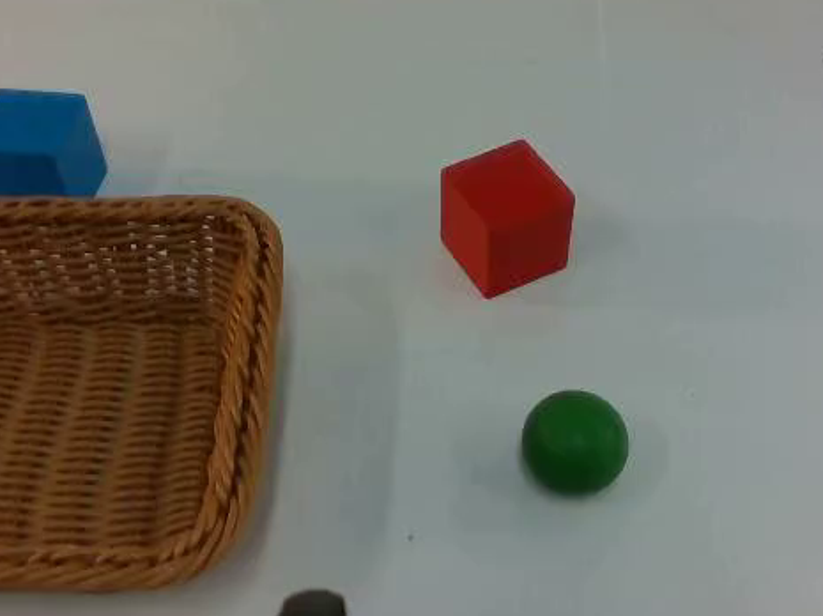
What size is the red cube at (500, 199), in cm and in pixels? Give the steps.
Real size ≈ 6.8 cm
Endpoints: (481, 152), (533, 280)
Size in pixels = √((533 - 481)² + (280 - 152)²) = 138 px
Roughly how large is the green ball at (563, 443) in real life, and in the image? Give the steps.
Real size ≈ 4.4 cm
Endpoints: (521, 443), (629, 443)
Size in pixels = 629 - 521 = 108 px
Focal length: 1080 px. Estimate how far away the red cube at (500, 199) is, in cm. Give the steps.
Distance from the camera = focal length · real size / size in pixels = 1080 · 6.8 / 138 = 53.2 cm
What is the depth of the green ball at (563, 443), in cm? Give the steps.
Distance from the camera = focal length · real size / size in pixels = 1080 · 4.4 / 108 = 44.0 cm
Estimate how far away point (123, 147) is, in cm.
61.8
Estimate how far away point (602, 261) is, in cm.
54.7
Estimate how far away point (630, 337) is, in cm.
51.3
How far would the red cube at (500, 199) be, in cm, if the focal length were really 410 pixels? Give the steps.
Distance from the camera = focal length · real size / size in pixels = 410 · 6.8 / 138 = 20.2 cm
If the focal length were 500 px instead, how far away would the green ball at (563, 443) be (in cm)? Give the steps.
Distance from the camera = focal length · real size / size in pixels = 500 · 4.4 / 108 = 20.4 cm
